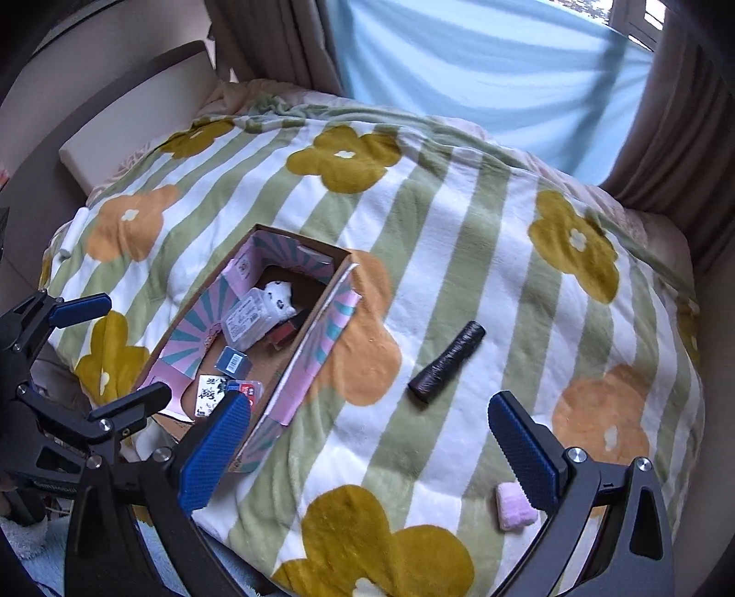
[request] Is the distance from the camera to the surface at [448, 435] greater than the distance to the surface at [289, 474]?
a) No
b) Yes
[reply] b) Yes
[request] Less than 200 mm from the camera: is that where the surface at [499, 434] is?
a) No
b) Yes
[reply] b) Yes
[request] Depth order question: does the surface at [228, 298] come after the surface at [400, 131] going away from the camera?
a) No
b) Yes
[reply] a) No
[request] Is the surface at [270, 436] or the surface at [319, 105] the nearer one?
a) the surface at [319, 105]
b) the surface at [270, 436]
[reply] b) the surface at [270, 436]
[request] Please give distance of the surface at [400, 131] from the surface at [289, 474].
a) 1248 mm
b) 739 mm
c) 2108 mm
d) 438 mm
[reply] b) 739 mm
